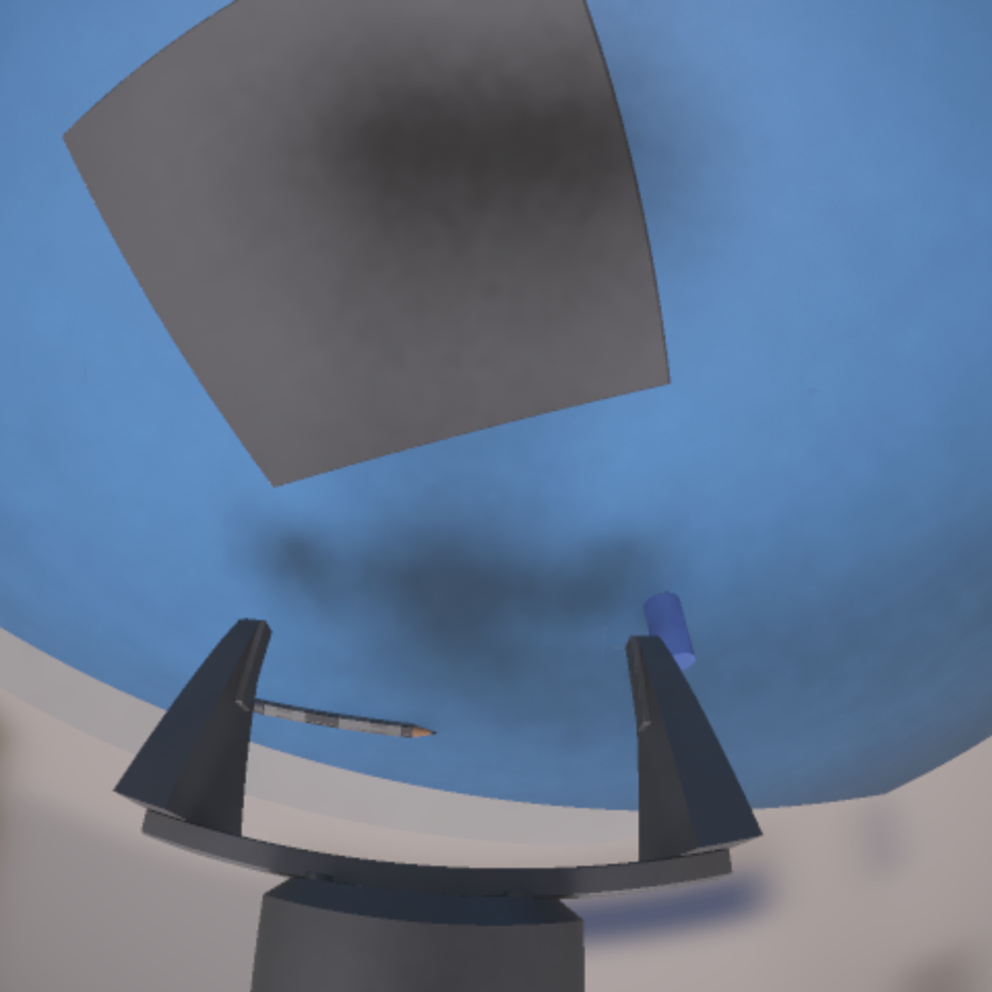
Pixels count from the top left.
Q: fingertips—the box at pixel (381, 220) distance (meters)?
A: 0.093 meters.
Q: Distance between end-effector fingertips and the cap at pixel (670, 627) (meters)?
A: 0.099 meters.
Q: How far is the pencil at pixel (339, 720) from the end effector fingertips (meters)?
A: 0.194 meters.
